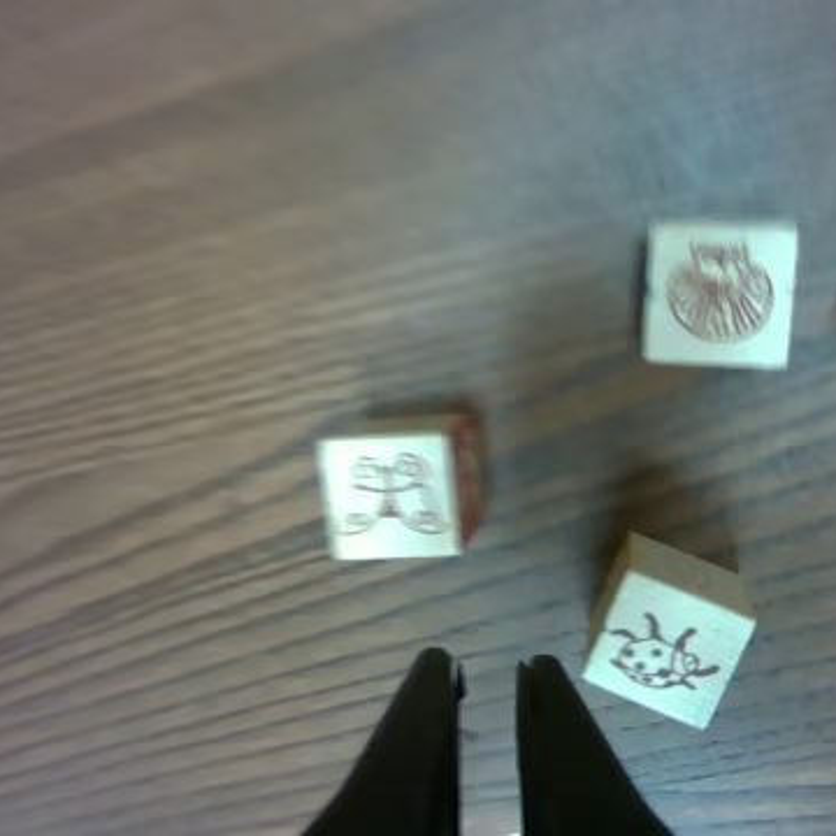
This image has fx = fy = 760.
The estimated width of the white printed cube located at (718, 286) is 2.9 cm.
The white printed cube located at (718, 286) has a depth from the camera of 15.6 cm.
